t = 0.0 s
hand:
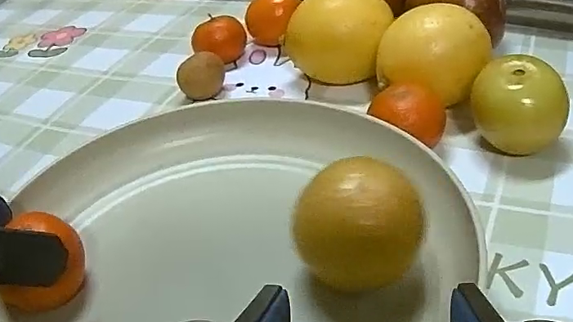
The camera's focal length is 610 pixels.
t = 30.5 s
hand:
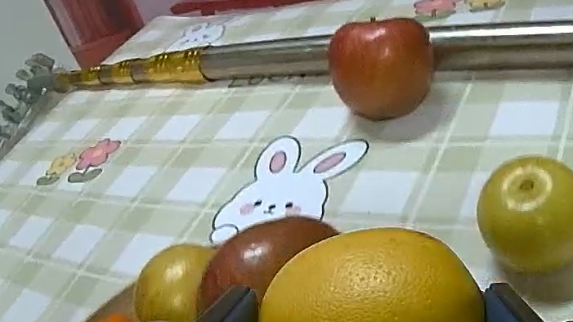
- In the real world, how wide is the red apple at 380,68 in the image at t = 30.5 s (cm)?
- 6.0 centimeters
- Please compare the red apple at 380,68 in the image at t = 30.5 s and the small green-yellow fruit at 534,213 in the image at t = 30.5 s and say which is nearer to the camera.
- the small green-yellow fruit
